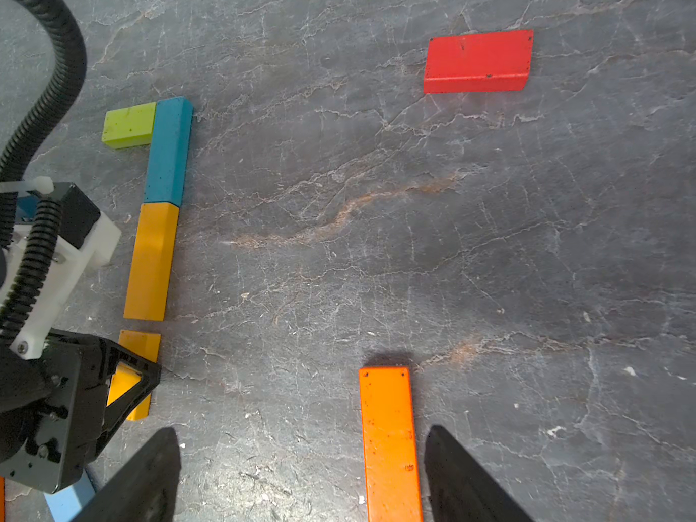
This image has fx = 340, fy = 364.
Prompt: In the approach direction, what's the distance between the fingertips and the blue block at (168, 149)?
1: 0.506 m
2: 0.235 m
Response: 2

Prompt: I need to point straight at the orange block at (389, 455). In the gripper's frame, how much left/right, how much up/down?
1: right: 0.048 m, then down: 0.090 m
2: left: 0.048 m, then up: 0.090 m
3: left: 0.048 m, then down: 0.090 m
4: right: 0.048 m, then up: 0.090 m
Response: 1

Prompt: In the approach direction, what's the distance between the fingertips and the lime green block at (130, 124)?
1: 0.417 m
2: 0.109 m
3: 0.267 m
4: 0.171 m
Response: 3

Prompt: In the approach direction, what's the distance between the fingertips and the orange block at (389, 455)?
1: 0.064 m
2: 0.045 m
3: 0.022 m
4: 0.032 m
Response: 1

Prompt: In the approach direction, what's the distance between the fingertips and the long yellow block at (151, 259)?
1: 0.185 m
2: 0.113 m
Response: 1

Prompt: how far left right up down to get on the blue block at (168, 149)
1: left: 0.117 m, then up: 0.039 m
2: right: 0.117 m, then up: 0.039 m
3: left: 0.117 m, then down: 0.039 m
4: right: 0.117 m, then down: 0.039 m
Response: 1

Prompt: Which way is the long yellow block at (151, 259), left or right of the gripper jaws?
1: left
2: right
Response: 1

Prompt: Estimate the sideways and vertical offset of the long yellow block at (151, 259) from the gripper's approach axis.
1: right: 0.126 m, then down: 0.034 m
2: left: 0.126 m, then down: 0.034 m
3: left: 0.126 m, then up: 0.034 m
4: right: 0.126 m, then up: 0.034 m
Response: 2

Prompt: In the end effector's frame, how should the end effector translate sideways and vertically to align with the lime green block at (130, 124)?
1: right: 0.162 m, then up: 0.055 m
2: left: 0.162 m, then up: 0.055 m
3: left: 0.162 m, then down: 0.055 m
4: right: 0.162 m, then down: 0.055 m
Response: 2

